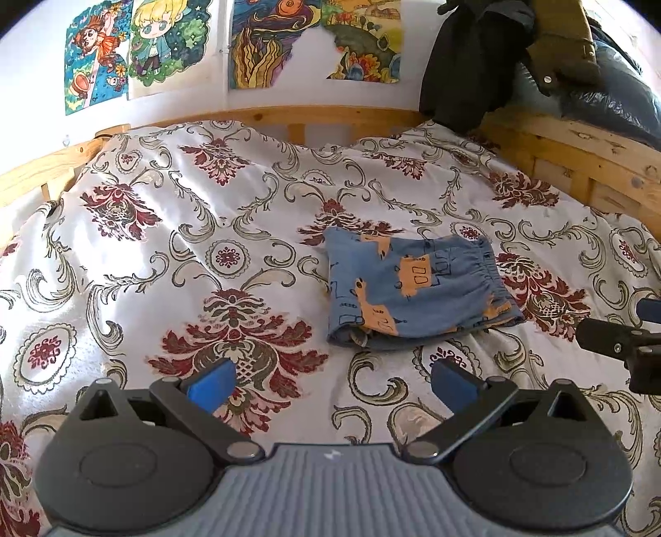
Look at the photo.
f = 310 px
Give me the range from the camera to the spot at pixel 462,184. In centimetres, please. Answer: 54.9 cm
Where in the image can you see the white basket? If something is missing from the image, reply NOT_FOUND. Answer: NOT_FOUND
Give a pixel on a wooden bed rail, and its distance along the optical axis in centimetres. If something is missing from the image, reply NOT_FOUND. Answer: 289,118, 70.8 cm
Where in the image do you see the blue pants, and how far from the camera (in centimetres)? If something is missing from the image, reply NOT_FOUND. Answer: 417,289, 30.7 cm
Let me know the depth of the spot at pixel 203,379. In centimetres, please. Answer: 10.3 cm
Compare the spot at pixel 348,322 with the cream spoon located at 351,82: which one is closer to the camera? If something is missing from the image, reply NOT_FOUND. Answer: NOT_FOUND
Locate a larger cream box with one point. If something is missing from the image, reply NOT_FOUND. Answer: NOT_FOUND
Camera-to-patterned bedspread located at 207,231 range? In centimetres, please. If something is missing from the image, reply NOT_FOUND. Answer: 41.6 cm
